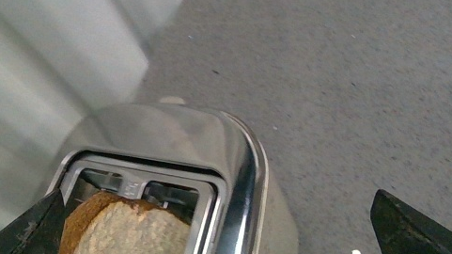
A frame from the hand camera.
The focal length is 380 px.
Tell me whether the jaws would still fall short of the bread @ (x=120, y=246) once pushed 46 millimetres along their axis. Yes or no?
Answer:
yes
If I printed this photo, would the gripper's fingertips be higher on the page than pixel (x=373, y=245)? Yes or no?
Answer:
yes
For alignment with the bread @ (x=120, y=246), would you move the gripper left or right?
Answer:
left
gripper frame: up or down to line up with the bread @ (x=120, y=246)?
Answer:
down
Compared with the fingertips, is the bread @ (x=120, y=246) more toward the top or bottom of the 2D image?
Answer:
bottom
